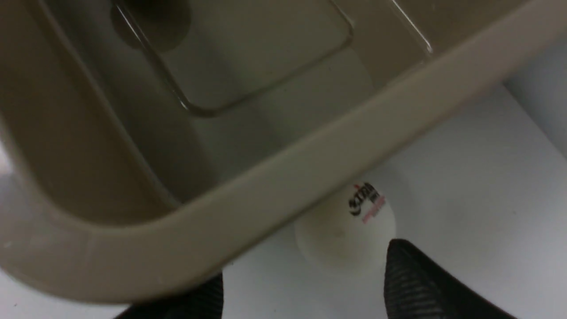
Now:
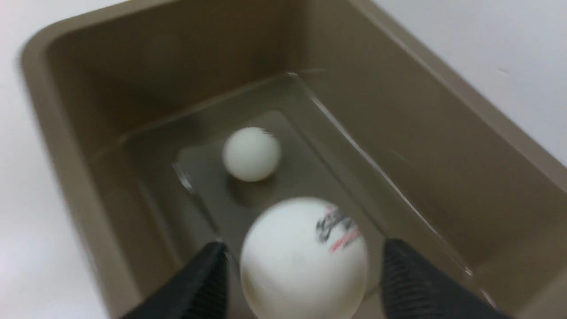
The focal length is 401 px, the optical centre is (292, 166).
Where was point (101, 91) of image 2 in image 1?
out of view
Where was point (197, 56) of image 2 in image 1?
out of view
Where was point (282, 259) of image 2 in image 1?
moved
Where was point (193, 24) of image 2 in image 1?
out of view
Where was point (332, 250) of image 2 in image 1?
moved
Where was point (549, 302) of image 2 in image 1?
[547, 25]
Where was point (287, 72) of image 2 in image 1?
out of view
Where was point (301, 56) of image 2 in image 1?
out of view
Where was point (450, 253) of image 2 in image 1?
[411, 38]
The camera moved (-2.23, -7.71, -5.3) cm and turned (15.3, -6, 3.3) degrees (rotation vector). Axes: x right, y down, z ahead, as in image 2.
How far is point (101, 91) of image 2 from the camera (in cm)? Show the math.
In image 1: out of view, so can't triangulate
Depth by eye ≈ 28.9 cm
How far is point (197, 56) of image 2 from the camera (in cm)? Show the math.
In image 1: out of view, so can't triangulate
Depth by eye ≈ 32.2 cm
